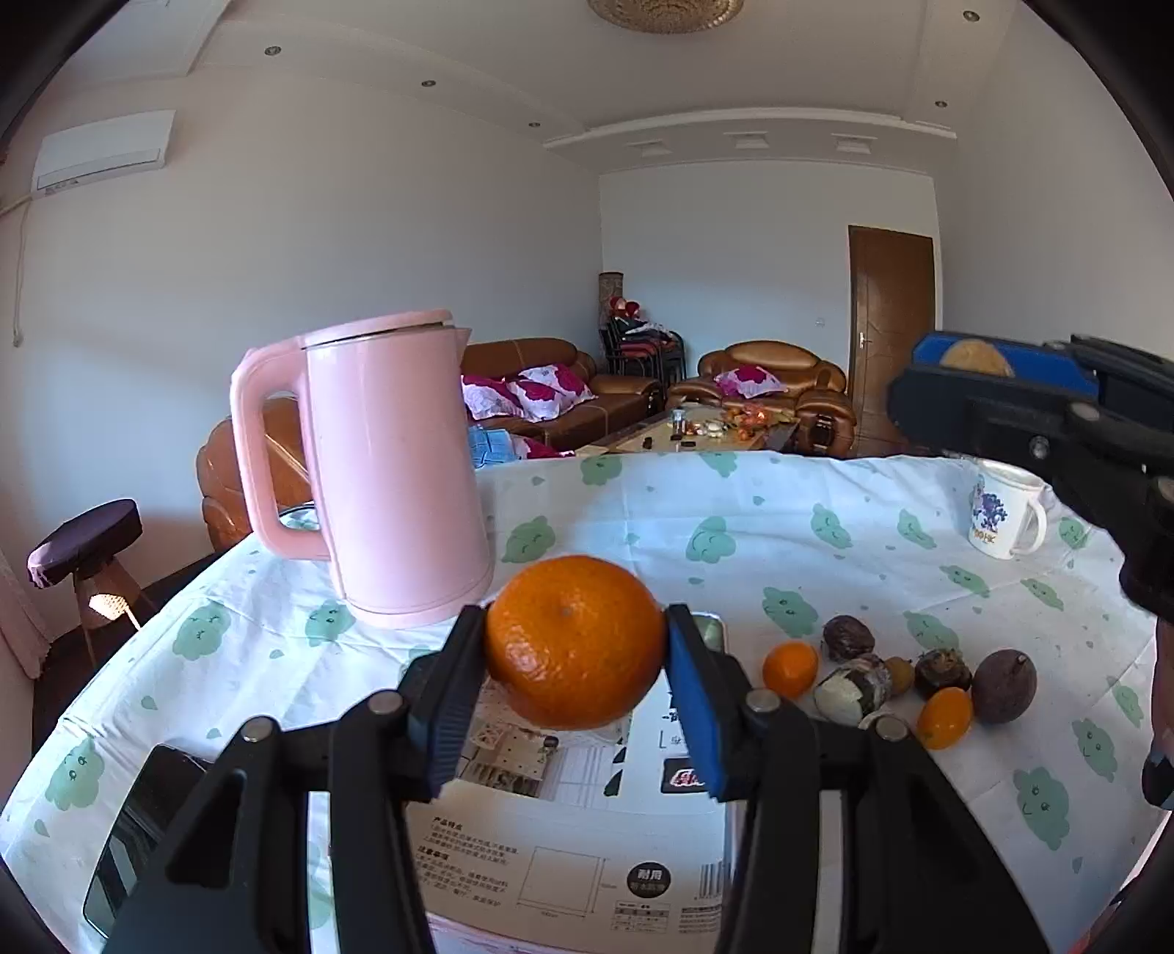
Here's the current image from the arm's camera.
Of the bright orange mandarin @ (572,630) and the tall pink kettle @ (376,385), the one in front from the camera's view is the bright orange mandarin.
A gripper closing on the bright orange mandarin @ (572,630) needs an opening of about 1.7 in.
